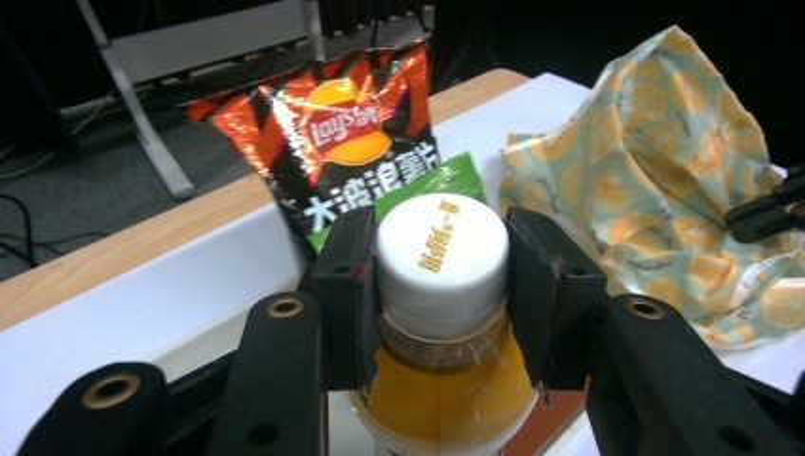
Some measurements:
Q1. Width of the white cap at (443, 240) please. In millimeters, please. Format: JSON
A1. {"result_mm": 28}

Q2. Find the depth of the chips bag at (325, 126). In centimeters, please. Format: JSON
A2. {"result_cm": 25}

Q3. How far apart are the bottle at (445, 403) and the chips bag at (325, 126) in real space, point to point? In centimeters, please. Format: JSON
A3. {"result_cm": 19}

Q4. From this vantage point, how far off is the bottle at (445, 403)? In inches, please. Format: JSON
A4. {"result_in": 4}

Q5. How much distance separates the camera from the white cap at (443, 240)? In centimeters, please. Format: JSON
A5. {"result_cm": 9}

